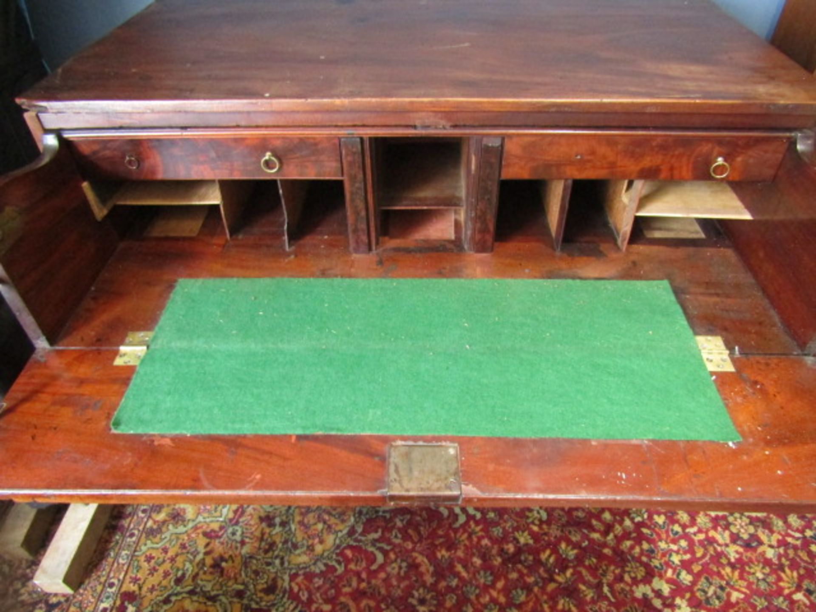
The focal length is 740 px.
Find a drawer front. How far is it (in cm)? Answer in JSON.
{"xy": [644, 157], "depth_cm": 102.0}
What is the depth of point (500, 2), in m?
1.27
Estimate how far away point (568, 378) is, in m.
0.95
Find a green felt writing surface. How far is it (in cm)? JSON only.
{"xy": [426, 361], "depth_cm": 97.0}
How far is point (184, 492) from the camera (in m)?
0.83
